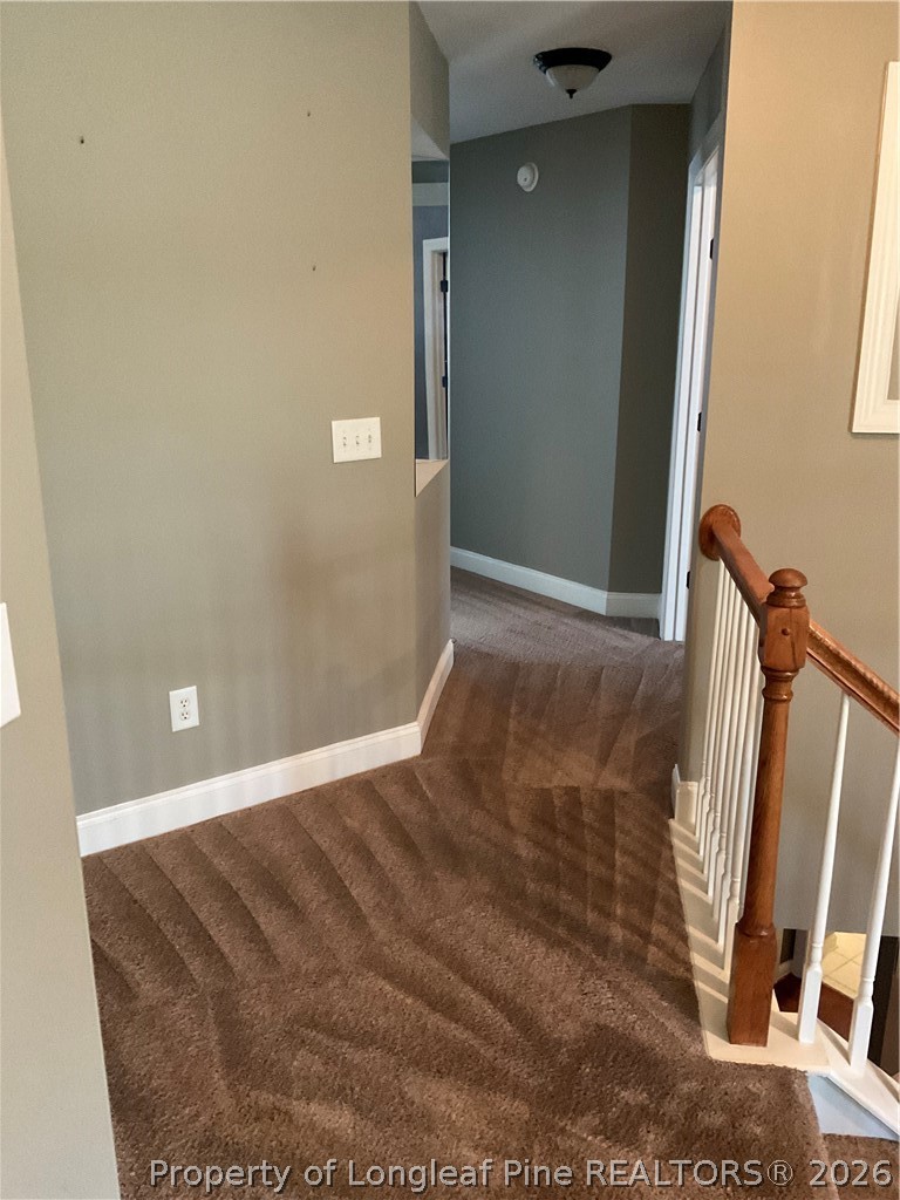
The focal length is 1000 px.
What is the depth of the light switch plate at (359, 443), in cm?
312.9
